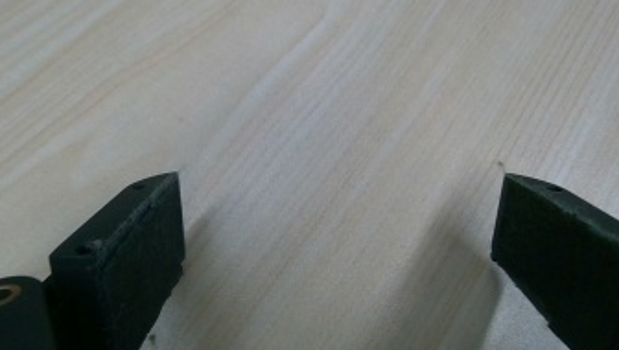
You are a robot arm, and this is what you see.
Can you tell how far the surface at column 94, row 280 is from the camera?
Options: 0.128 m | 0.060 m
0.060 m
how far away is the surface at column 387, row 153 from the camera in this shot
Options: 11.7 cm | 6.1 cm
11.7 cm
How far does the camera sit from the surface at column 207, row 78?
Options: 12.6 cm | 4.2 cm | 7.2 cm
12.6 cm
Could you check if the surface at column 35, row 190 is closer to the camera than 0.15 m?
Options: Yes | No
Yes
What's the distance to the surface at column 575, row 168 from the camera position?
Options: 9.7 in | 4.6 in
4.6 in
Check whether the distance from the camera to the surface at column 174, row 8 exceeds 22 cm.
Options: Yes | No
No
